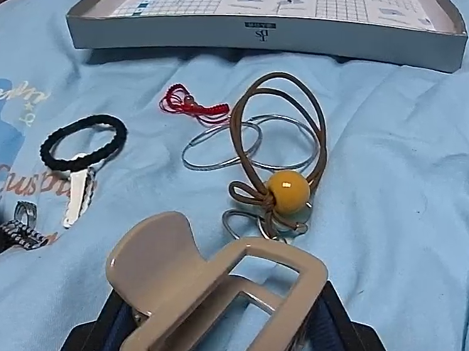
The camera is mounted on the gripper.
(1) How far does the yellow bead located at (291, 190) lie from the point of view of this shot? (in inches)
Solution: Approx. 5.9 inches.
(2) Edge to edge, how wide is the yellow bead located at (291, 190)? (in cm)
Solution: Approx. 1.5 centimetres.
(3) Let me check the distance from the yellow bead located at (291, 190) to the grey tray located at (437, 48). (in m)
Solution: Approx. 0.197 metres.
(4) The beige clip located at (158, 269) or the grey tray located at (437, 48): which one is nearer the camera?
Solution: The beige clip.
